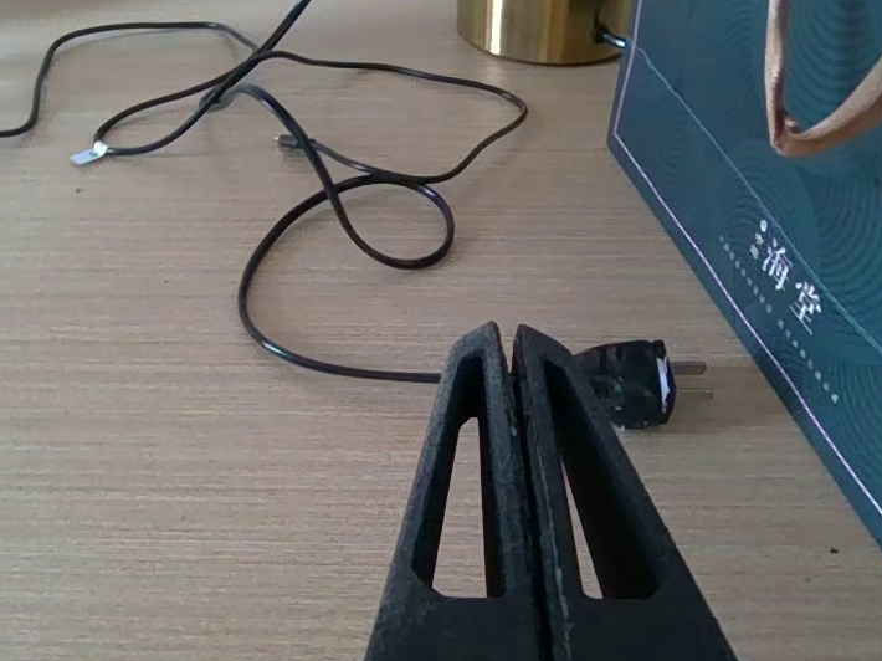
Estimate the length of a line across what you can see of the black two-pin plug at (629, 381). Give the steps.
Physical size ≈ 3.2 cm
Edge pixels: (621, 342), (639, 429)
Apparent size = √((639 - 621)² + (429 - 342)²) = 89 px
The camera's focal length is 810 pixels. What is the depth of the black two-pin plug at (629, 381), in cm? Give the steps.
Depth = focal length · physical size / apparent size = 810 · 3.2 / 89 = 29.1 cm
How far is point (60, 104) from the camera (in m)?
0.448
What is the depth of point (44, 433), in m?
0.292
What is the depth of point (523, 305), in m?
0.339
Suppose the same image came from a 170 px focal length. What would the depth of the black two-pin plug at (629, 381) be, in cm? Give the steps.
Depth = focal length · physical size / apparent size = 170 · 3.2 / 89 = 6.1 cm
